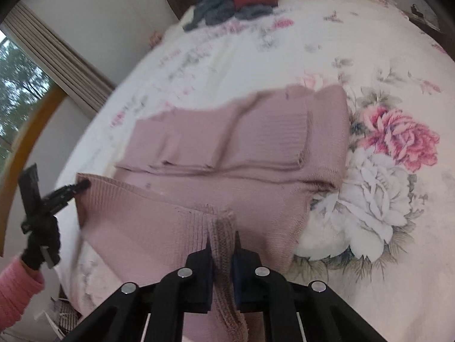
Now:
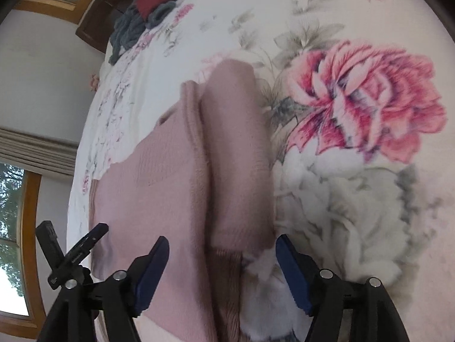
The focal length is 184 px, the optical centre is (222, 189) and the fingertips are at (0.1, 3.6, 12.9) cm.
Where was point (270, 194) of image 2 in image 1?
[344, 164]
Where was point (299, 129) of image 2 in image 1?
[365, 140]
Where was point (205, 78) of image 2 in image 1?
[306, 86]
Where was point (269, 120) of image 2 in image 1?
[349, 129]
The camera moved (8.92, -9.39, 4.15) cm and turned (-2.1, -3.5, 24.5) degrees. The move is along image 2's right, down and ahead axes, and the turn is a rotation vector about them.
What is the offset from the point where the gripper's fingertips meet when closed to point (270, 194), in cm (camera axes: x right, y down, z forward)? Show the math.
Same point in image 1: (344, 164)
Lens distortion: too large to triangulate
Depth by eye ≈ 11.9 cm
Right of the camera = (x - centre x) * depth / focal length = (270 - 222) * 11.9 / 184 = 3.1 cm
Down from the camera = (y - centre y) * depth / focal length = (194 - 189) * 11.9 / 184 = 0.3 cm
Offset = (right, down, depth) - fingertips = (3.1, 0.3, 11.9) - (0.1, 3.6, 12.9) = (3.0, -3.3, -1.0) cm
Would closing now pinch that exact spot? no
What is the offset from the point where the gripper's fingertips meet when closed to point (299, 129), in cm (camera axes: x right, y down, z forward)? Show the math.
Same point in image 1: (365, 140)
Lens distortion: too large to triangulate
Depth by eye ≈ 11.2 cm
Right of the camera ≈ 5.2 cm
Down from the camera ≈ -4.0 cm
Offset = (right, down, depth) - fingertips = (5.2, -4.0, 11.2) - (0.1, 3.6, 12.9) = (5.1, -7.6, -1.7) cm
Would closing now pinch that exact spot? no
